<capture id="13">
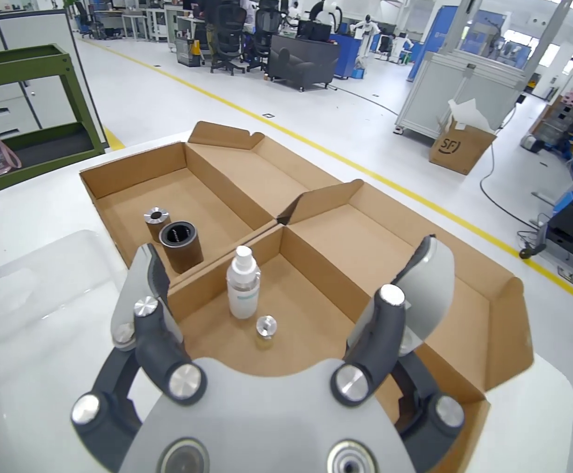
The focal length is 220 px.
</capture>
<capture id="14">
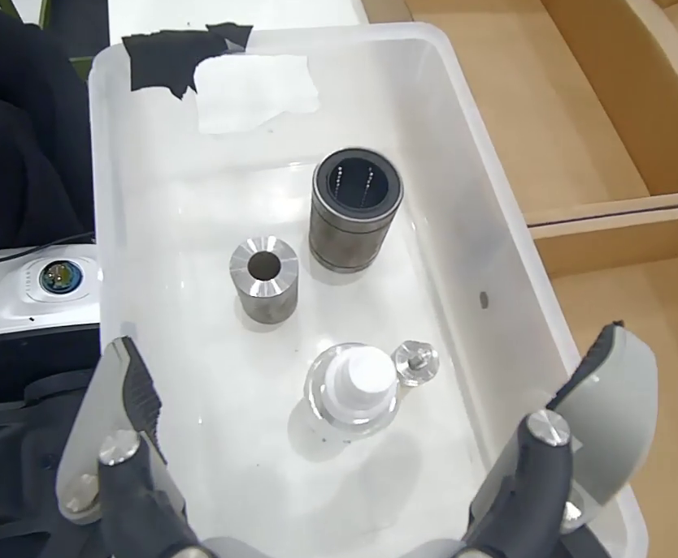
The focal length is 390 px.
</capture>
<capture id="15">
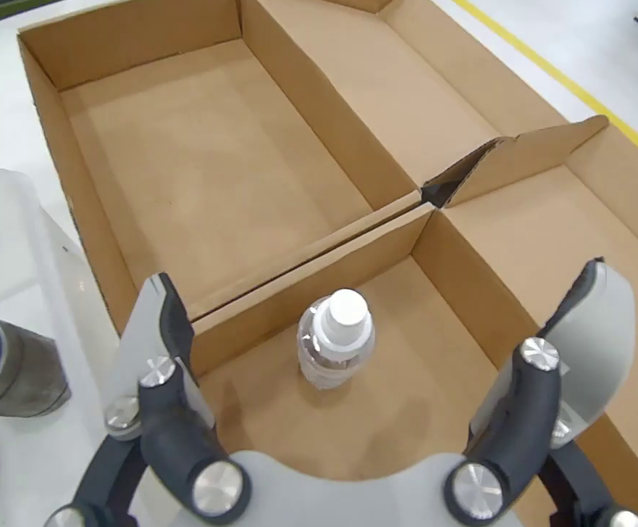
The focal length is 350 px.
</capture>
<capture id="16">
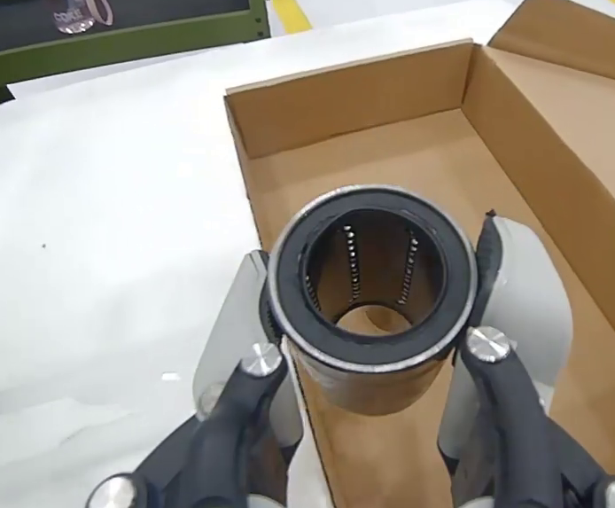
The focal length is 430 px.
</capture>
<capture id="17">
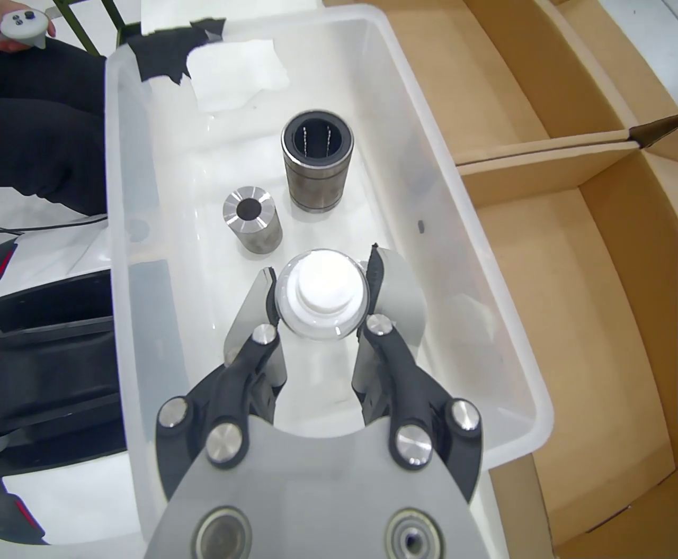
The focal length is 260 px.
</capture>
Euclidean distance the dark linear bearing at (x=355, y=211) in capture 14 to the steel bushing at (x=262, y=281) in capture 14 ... 6.8cm.
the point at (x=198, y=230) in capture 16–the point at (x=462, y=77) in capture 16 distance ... 25.4cm.
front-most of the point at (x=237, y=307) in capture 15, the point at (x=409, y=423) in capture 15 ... The point at (x=237, y=307) in capture 15.
